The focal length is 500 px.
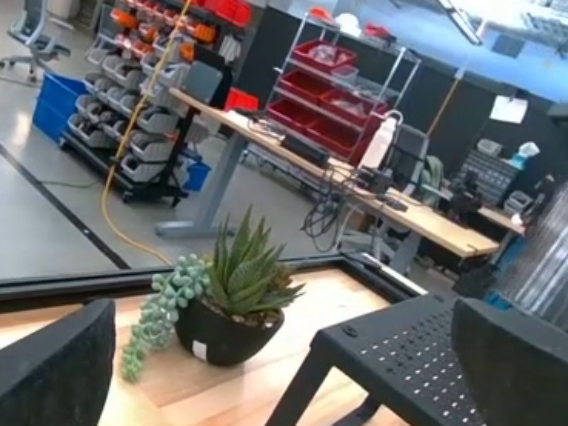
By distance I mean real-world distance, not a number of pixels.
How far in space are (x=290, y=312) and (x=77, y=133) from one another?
10.650 ft

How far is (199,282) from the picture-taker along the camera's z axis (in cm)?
41.2

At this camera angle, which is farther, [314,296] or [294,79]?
[294,79]

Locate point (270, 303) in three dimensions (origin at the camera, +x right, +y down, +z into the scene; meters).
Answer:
(-0.012, 0.076, 0.415)

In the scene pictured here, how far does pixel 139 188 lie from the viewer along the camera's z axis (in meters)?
3.303

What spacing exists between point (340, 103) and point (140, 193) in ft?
5.871

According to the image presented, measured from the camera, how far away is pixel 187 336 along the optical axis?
42.8 centimetres

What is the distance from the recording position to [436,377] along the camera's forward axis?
0.268 metres

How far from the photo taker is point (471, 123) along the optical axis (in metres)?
4.339

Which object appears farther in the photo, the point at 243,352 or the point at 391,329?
the point at 243,352

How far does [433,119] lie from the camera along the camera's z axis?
448.9cm

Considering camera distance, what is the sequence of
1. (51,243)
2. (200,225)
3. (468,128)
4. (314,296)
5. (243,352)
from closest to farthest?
(243,352) → (314,296) → (51,243) → (200,225) → (468,128)

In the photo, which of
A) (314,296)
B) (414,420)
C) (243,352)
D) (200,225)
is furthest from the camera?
(200,225)

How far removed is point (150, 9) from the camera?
2988 millimetres

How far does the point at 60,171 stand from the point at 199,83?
3.613 ft

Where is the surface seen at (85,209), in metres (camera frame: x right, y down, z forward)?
(-1.126, -0.018, 2.745)

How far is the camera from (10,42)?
513.5 cm

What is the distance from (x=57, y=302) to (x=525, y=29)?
5043mm

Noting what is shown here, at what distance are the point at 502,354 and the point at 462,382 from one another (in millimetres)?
206

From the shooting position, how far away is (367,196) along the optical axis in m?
2.333

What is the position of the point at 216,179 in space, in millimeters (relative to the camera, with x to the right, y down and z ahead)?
(-436, -213, 3167)

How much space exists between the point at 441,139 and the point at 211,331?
170.06 inches

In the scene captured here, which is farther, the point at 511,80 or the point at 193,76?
the point at 511,80
